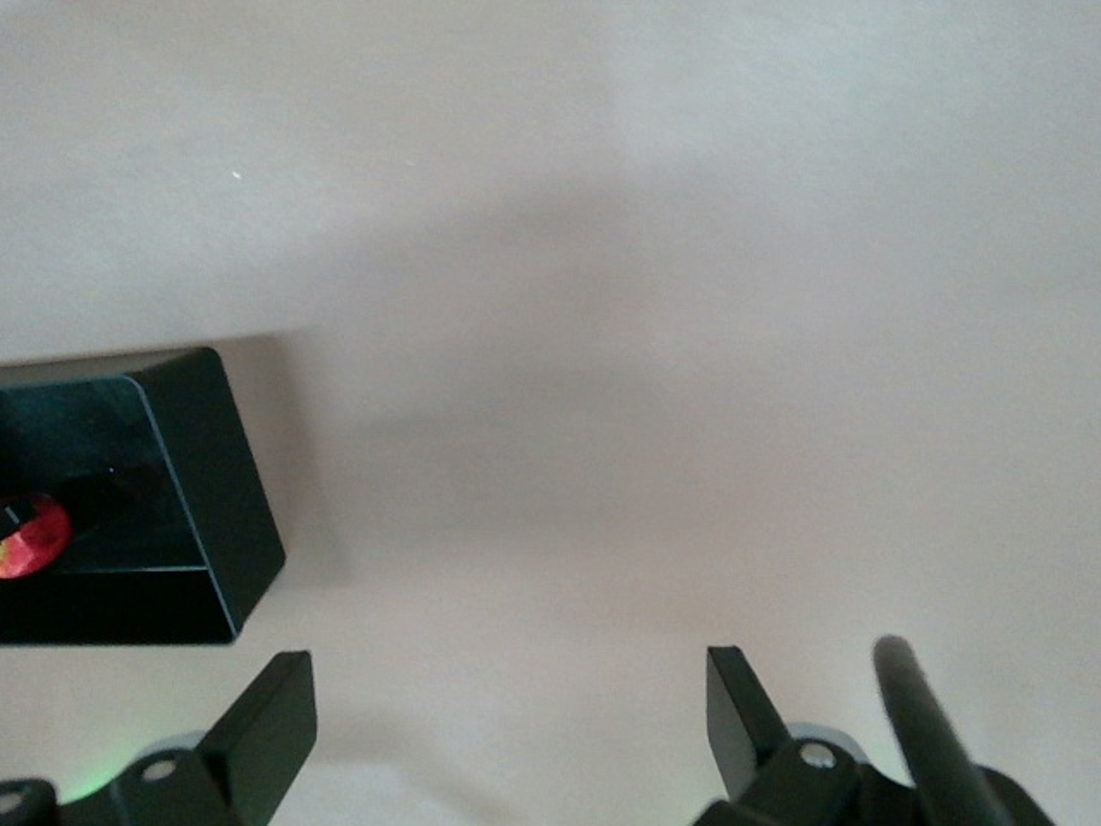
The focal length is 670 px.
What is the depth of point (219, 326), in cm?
56.8
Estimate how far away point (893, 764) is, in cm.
62.0
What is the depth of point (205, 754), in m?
0.11
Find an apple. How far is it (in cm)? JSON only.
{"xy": [40, 541], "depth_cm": 59.9}
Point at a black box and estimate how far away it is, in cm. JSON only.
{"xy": [131, 437], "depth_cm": 59.6}
